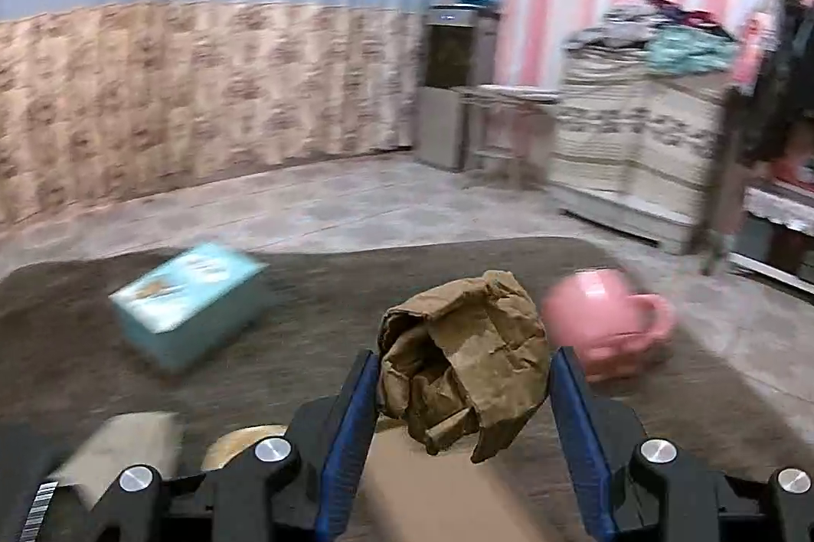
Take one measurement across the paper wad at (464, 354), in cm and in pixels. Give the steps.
Actual size ≈ 3.9 cm
Edge pixels: (464, 279), (464, 435)
Size in the image = 435 - 279 = 156 px
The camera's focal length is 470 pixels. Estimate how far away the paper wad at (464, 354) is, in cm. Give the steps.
Distance = focal length × actual size / size in the image = 470 × 3.9 / 156 = 11.8 cm
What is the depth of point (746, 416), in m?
0.308
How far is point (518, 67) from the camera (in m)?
2.813
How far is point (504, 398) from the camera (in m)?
0.107
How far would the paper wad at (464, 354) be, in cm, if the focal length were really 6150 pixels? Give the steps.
Distance = focal length × actual size / size in the image = 6150 × 3.9 / 156 = 153.8 cm
